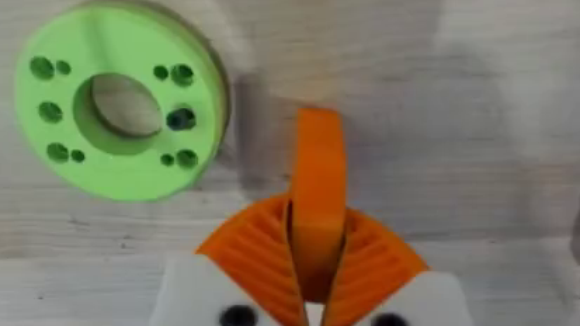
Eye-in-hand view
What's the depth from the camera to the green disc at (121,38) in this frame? Depth: 20.5 cm.
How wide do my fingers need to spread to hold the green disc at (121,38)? Roughly 8.9 cm.
